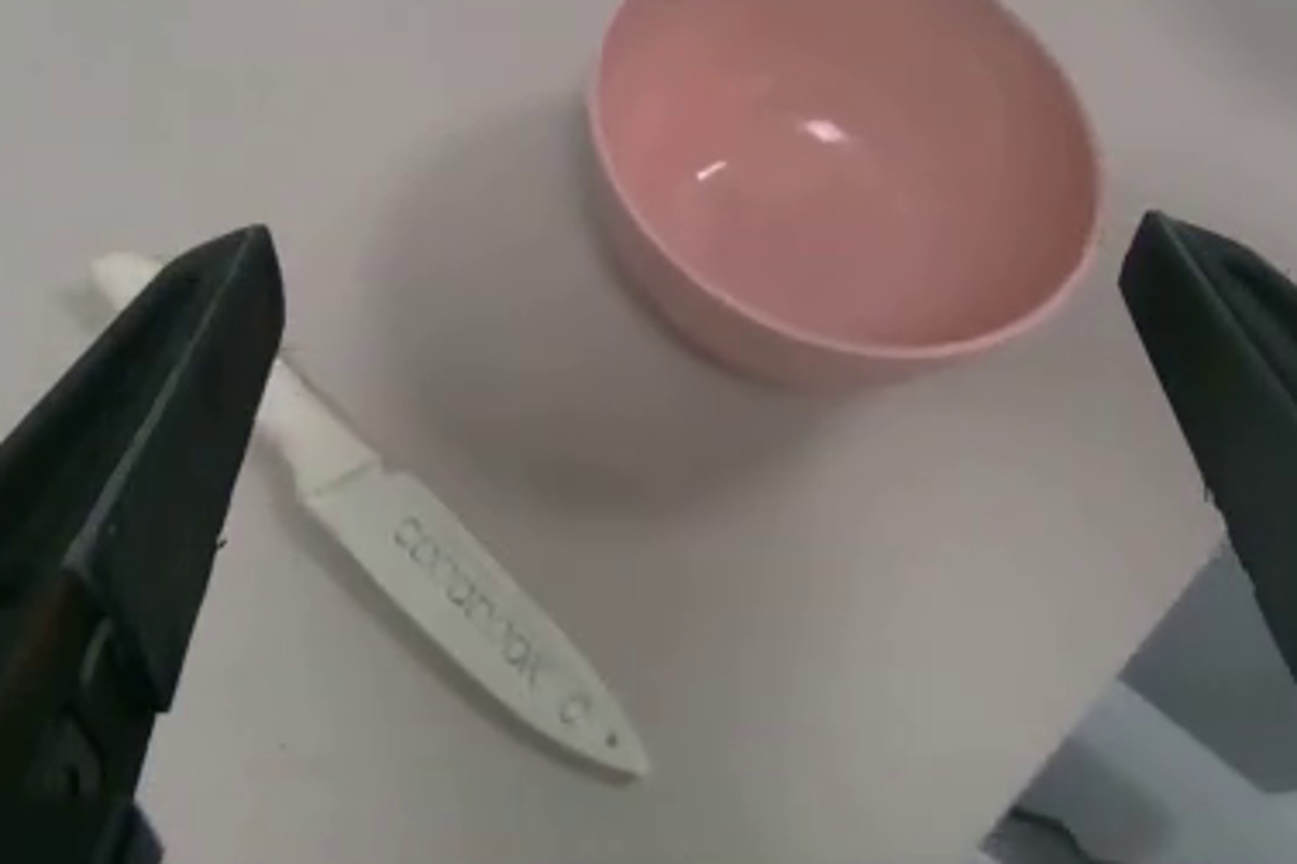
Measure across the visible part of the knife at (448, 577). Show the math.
Physical size ≈ 2.5 cm
Edge pixels: (407, 617), (479, 548)
Apparent size = sqrt((479 - 407)^2 + (617 - 548)^2) = 100 px
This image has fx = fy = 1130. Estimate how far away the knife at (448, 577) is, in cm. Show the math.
Depth = focal length * physical size / apparent size = 1130 * 2.5 / 100 = 28.2 cm
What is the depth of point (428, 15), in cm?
41.0
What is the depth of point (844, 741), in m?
0.302
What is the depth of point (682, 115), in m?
0.360
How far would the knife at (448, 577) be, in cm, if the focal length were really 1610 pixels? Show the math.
Depth = focal length * physical size / apparent size = 1610 * 2.5 / 100 = 40.2 cm
